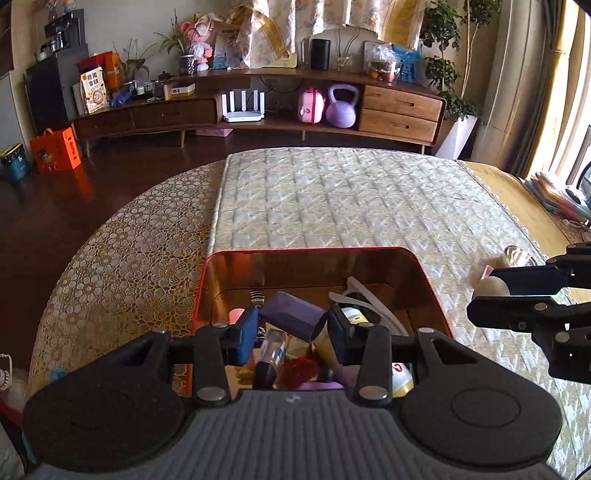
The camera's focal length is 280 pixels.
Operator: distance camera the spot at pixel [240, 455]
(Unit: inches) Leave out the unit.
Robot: 1.6
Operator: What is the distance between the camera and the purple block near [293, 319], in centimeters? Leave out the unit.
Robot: 14.8
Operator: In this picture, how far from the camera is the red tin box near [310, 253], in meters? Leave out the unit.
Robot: 0.231
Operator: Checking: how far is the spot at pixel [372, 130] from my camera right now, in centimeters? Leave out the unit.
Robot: 148.9
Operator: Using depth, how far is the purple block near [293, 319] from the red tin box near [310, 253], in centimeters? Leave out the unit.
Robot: 9.1
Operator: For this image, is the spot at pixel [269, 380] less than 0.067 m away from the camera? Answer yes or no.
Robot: no
